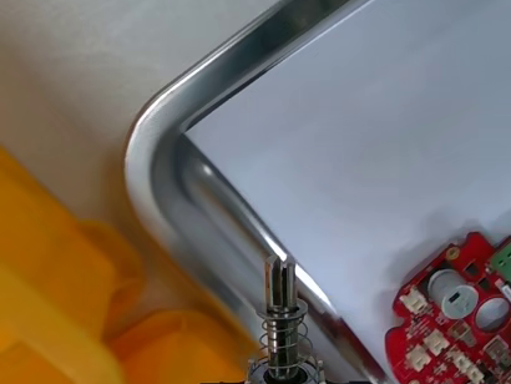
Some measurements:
measured distance the red circuit board at column 436, row 375 to the silvery round component at column 449, row 293 ... 5.8 cm
width across the silvery round component at column 449, row 293 ... 2.0 cm
the silvery round component at column 449, row 293 camera range ... 19.8 cm
